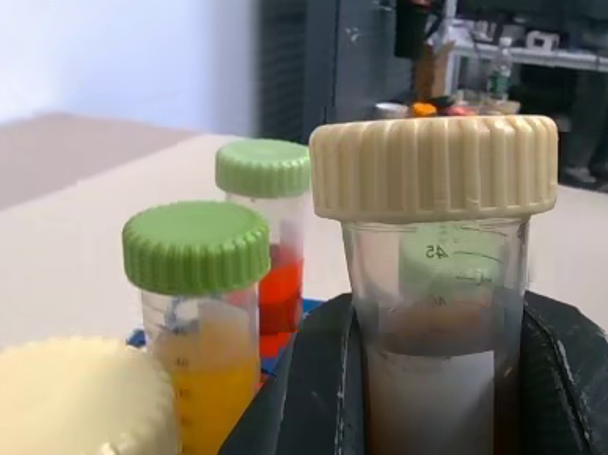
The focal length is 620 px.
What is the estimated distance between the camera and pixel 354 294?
0.084 metres

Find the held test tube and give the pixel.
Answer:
[435, 352]

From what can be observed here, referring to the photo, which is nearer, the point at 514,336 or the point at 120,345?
the point at 514,336

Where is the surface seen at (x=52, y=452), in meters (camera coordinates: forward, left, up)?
(0.102, 0.040, -0.036)

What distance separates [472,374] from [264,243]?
96 millimetres

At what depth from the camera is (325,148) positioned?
0.258ft

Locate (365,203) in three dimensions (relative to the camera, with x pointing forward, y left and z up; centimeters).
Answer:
(7.5, -0.8, 0.3)

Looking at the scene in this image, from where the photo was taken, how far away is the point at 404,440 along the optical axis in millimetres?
79

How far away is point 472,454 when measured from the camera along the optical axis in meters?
0.077

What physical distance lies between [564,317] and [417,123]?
32 mm

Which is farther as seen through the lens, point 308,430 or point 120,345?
point 120,345

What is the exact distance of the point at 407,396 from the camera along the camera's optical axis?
7.8cm

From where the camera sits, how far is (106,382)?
12.3cm

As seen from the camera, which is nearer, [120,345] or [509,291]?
[509,291]

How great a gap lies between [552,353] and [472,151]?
0.026 metres

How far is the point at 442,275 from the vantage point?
0.075m

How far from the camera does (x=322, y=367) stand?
72 mm
